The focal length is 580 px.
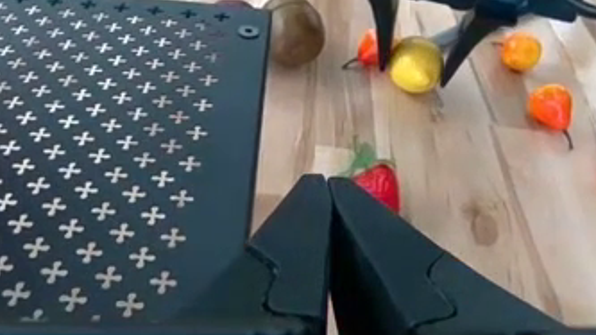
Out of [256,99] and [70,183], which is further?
[256,99]

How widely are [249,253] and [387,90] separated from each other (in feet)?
1.358

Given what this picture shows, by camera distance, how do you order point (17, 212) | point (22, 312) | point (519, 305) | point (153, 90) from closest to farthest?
point (519, 305)
point (22, 312)
point (17, 212)
point (153, 90)

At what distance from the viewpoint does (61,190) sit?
19.0cm

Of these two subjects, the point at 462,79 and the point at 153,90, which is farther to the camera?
the point at 462,79

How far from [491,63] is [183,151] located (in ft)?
1.263

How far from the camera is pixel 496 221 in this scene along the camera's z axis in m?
0.389

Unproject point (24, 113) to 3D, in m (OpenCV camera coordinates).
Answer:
(-0.104, -0.020, 0.213)

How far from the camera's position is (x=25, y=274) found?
168mm

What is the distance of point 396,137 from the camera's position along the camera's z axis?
1.426ft

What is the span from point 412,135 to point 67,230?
1.003ft

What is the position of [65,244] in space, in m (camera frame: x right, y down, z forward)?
(-0.071, 0.023, 0.176)

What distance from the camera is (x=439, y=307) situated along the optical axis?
0.205 ft

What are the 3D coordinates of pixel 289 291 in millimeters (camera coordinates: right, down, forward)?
(-1, 13, 65)

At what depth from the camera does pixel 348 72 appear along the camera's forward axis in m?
0.484

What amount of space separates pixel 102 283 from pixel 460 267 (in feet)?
0.410

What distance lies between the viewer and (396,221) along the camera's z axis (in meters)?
0.086

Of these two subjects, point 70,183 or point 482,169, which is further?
point 482,169

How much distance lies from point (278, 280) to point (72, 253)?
12.6 cm

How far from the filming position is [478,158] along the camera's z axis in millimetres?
429

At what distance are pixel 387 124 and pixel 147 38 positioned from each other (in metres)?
0.233

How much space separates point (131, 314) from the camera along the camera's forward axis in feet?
0.537

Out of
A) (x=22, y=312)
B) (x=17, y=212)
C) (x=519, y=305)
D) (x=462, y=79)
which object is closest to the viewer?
(x=519, y=305)
